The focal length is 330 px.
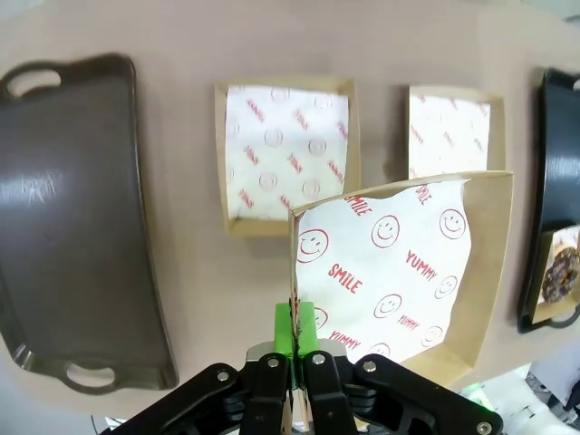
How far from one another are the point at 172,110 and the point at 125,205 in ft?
0.363

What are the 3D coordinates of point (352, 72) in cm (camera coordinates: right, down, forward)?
(6.5, -15.3, 30.8)

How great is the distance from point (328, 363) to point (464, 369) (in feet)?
0.459

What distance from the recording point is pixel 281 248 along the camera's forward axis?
0.348m

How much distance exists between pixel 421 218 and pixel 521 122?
0.328 m

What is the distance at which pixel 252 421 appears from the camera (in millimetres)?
75

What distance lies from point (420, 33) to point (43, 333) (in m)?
0.610

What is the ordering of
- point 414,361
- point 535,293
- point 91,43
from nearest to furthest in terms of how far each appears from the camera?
point 414,361
point 91,43
point 535,293

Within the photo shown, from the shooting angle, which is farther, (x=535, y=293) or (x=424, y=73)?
(x=535, y=293)

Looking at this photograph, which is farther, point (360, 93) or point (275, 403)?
point (360, 93)

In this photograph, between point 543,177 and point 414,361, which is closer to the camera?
point 414,361

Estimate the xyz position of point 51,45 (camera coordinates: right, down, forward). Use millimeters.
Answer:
(-275, -203, 266)

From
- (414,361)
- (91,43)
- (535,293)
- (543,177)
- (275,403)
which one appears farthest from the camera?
(535,293)

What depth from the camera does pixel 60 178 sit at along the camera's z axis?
302mm

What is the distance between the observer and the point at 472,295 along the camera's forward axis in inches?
6.80

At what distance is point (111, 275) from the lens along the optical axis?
33.5 cm

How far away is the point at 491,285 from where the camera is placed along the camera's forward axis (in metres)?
0.168

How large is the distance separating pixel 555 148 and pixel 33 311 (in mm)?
759

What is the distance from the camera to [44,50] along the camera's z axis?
266 millimetres

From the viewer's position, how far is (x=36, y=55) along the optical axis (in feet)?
0.871

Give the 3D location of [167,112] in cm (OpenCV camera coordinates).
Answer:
(-12.3, -11.0, 30.2)

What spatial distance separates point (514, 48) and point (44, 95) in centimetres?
57.6

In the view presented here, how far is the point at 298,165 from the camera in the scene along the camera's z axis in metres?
0.327
